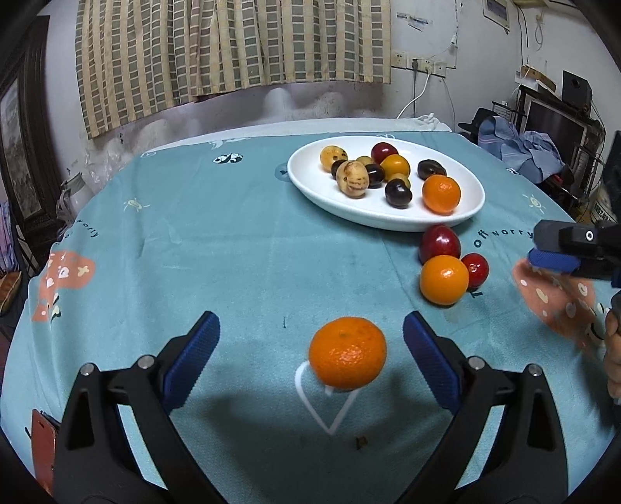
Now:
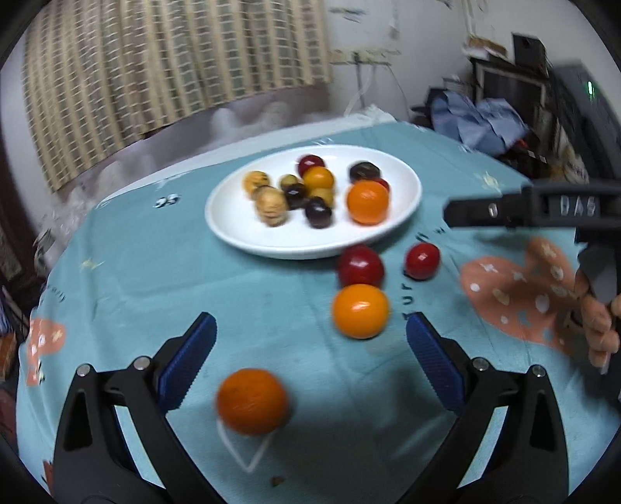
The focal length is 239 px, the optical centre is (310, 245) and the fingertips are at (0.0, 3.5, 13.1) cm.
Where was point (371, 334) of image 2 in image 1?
[451, 302]
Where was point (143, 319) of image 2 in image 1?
[204, 263]
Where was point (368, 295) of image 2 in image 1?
[455, 265]
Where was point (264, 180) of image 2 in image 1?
[343, 155]
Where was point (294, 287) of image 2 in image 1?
[378, 253]
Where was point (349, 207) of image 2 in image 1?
[425, 195]
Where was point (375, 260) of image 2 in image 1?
[456, 240]
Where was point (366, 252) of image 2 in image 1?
[449, 231]
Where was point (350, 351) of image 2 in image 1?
[431, 315]
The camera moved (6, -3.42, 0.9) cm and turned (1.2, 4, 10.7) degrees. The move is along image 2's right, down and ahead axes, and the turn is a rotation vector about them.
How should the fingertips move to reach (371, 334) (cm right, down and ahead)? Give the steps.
Same point in image 1: (451, 302)
Lens distortion: too large to triangulate
Depth ≈ 14.6 cm
Right of the camera ≈ 4.1 cm
Down from the camera ≈ 5.9 cm
Offset = (right, down, depth) - fingertips = (4.1, 5.9, 14.6) - (0.0, 3.5, 13.1) = (4.1, 2.4, 1.5) cm
Would the fingertips close on that exact spot? no
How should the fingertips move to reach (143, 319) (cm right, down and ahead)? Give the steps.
Same point in image 1: (204, 263)
Lens distortion: too large to triangulate
Depth ≈ 18.7 cm
Right of the camera ≈ -16.6 cm
Down from the camera ≈ 7.3 cm
Offset = (right, down, depth) - fingertips = (-16.6, 7.3, 18.7) - (0.0, 3.5, 13.1) = (-16.6, 3.8, 5.6) cm
Would the fingertips close on that exact spot? no
